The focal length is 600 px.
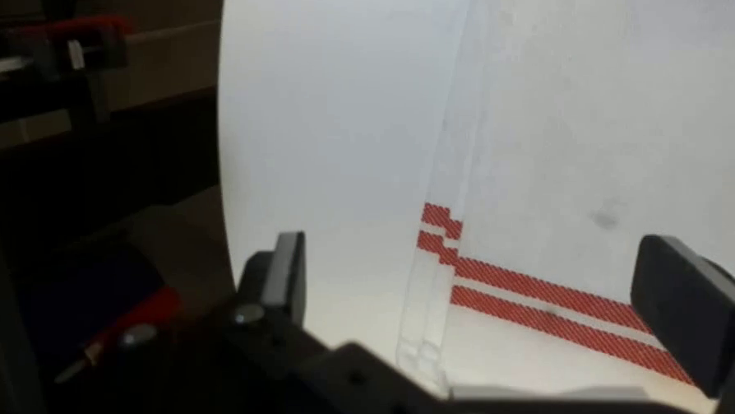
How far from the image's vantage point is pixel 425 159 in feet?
0.90

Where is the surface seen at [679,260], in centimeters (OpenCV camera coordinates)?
(7.3, 1.3, 14.5)

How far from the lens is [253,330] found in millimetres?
111

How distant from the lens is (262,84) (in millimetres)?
299

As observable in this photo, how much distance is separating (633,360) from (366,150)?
0.15 m

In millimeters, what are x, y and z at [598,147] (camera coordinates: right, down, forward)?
(91, -24, 241)

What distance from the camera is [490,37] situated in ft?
0.80

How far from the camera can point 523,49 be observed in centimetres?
24.0

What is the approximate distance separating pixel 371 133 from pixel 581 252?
0.350 ft

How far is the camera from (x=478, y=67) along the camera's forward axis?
9.86 inches

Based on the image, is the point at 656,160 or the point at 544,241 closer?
the point at 656,160

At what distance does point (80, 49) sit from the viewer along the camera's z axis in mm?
297

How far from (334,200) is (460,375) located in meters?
0.11

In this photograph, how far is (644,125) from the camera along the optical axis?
0.23 m

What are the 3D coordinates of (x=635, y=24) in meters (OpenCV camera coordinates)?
(0.097, -0.067, 0.221)

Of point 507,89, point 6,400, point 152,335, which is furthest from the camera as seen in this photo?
point 6,400

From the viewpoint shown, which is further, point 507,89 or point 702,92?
point 507,89

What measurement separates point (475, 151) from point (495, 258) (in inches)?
2.00

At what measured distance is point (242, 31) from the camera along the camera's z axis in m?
0.29

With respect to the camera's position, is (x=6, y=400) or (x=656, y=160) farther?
(x=6, y=400)

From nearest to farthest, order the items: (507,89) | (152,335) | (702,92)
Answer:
(152,335) < (702,92) < (507,89)

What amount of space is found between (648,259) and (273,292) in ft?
0.32

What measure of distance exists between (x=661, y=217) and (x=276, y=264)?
0.17 meters
